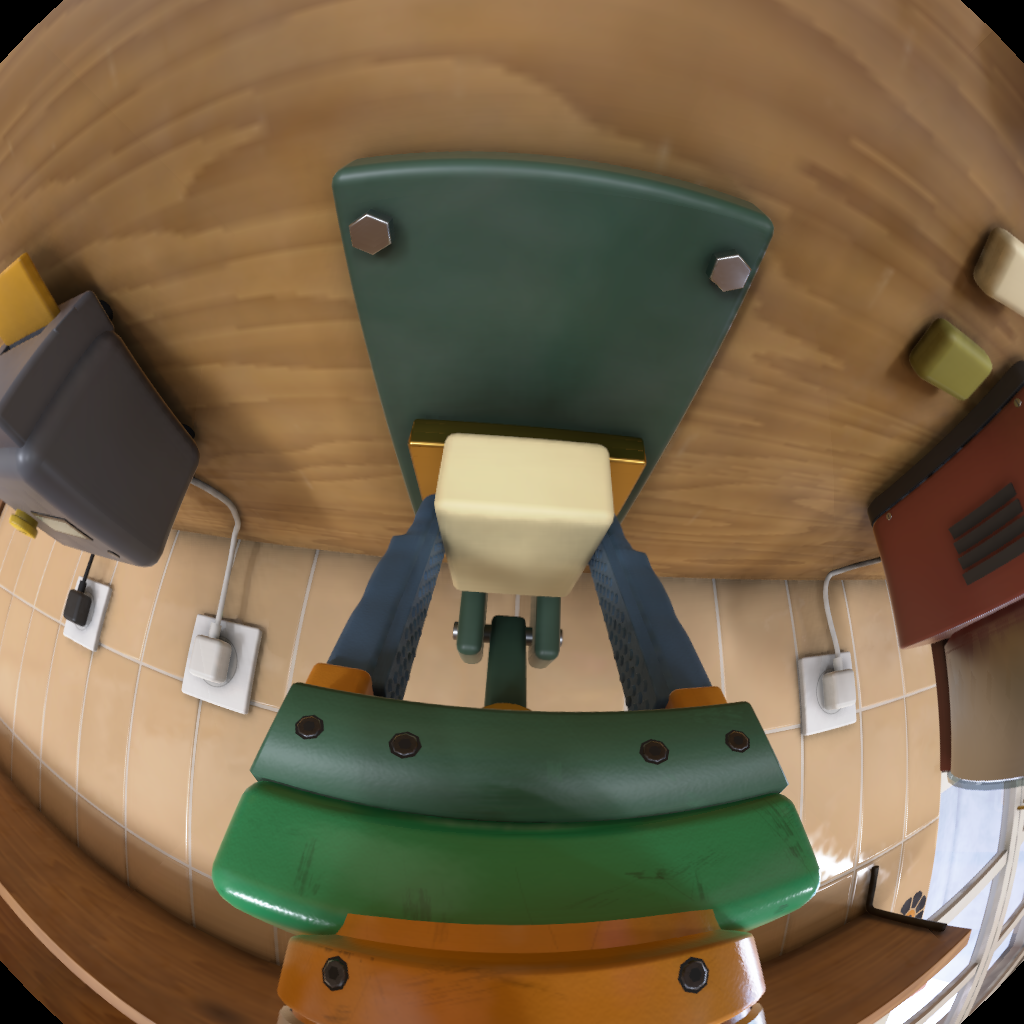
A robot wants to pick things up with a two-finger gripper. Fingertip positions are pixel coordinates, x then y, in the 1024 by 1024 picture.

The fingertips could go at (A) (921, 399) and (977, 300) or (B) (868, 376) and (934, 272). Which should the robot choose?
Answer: A

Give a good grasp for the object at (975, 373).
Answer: [[920, 387], [974, 315]]

